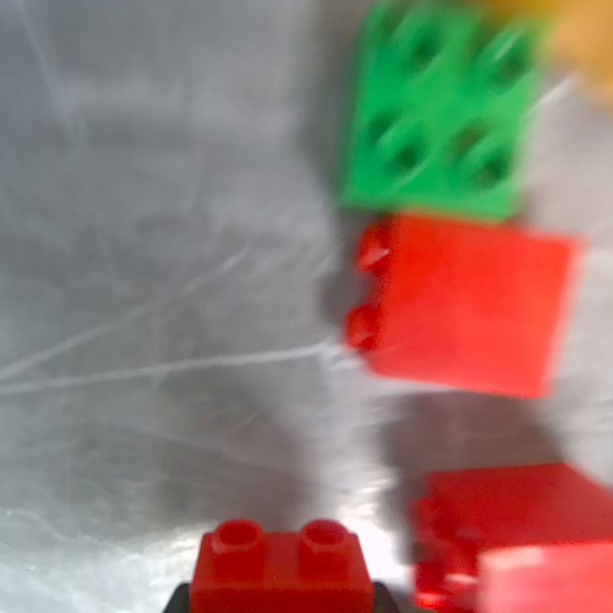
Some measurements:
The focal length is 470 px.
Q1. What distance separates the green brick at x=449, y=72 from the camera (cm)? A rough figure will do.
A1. 8 cm.

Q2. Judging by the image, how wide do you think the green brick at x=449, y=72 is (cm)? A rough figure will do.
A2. 3 cm.

